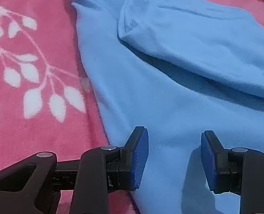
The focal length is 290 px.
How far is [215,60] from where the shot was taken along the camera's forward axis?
0.239 m

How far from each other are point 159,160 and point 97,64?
0.084 m

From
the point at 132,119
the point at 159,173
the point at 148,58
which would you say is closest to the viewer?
the point at 159,173

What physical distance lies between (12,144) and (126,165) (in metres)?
0.090

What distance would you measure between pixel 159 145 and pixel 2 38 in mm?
152

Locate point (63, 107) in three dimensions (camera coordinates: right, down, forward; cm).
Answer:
(-4.6, 0.1, 19.3)

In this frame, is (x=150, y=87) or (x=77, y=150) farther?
(x=150, y=87)

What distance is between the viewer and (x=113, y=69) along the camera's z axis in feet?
0.672

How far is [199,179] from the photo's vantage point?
0.522 ft

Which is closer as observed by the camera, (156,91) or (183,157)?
(183,157)

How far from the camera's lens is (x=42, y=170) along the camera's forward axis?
94 millimetres

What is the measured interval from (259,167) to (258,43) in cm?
25.8

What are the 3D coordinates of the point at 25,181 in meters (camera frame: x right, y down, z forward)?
(-0.037, 0.026, 0.094)

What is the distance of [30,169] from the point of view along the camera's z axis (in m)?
0.097

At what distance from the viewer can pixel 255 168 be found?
3.51 inches

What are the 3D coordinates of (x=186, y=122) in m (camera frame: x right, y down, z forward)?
(0.034, 0.010, 0.182)

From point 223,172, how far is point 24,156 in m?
0.112

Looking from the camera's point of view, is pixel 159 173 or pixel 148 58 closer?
pixel 159 173

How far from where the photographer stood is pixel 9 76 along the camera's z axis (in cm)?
19.6

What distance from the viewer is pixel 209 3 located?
35.0 centimetres

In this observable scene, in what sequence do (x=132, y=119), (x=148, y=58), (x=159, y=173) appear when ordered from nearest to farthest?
1. (x=159, y=173)
2. (x=132, y=119)
3. (x=148, y=58)

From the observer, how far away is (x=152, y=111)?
18.5cm

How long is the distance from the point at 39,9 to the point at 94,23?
0.235ft
